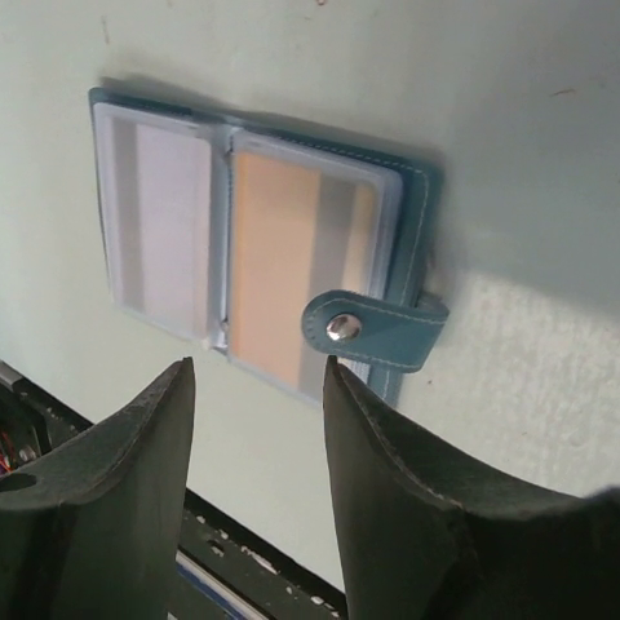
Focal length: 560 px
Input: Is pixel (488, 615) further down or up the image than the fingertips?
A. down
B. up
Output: A
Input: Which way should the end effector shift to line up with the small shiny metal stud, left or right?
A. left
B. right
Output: B
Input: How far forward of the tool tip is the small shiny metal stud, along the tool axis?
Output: 17 millimeters.
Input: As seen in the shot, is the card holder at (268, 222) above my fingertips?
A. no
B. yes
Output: B
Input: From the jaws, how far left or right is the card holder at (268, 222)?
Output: 3 millimeters to the right.
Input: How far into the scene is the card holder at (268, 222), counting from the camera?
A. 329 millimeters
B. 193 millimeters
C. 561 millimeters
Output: B
